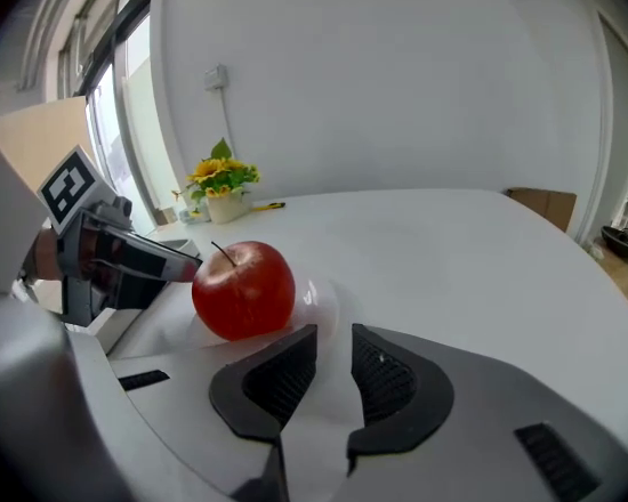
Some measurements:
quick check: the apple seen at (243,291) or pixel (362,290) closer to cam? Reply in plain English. It looks like the apple seen at (243,291) is nearer.
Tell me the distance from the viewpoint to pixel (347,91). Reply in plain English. About 0.407 m.
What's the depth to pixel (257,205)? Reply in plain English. 0.510 m or so.
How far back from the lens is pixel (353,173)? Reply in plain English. 0.551 m or so.
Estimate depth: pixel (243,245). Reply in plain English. It's about 0.134 m away.
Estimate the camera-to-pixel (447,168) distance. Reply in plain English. Approximately 0.462 m.
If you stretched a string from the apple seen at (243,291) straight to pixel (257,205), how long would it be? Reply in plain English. ~0.447 m
